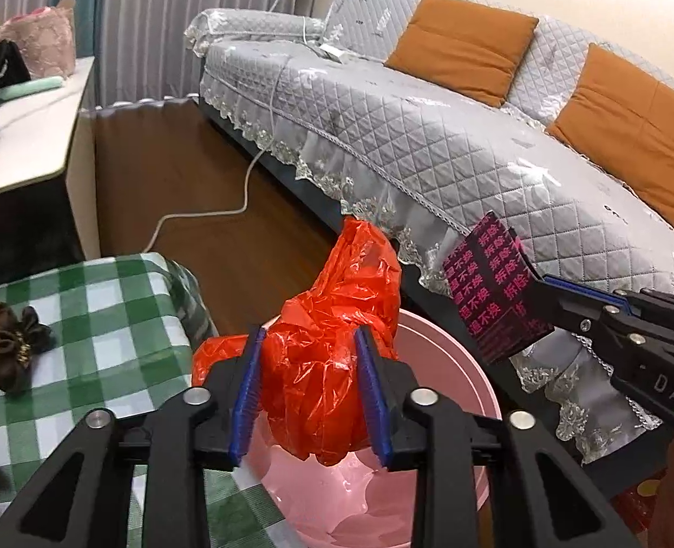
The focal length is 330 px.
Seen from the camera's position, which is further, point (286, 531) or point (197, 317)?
point (197, 317)

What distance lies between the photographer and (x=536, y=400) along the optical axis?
19.34 inches

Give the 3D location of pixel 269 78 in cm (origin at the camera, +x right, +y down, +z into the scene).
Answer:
(-18.8, -56.3, 83.2)

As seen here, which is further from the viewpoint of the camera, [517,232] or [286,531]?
[517,232]

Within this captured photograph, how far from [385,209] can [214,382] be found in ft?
1.895

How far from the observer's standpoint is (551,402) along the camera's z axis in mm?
464

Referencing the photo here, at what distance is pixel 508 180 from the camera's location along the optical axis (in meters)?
0.432

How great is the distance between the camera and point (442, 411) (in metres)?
0.075

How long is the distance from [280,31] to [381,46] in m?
0.535

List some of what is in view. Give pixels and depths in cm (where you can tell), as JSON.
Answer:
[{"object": "cable", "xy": [204, 214]}, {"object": "pink bin", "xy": [447, 363], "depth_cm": 33.2}, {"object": "grey sofa", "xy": [475, 140], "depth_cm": 46.9}, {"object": "crumpled red plastic bag", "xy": [345, 275], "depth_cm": 17.5}, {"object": "green checked table", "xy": [112, 309], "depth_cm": 22.5}]

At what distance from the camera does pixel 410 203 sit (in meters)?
0.591

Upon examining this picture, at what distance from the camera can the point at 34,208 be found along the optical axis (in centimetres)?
18.9

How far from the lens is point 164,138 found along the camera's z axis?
1.231 meters

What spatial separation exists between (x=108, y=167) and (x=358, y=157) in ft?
3.093

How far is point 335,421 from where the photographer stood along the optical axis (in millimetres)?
107

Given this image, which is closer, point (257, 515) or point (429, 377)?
point (257, 515)

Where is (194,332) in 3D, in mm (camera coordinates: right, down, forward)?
(-158, 67, 346)

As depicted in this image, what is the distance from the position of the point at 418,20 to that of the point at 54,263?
1348 millimetres
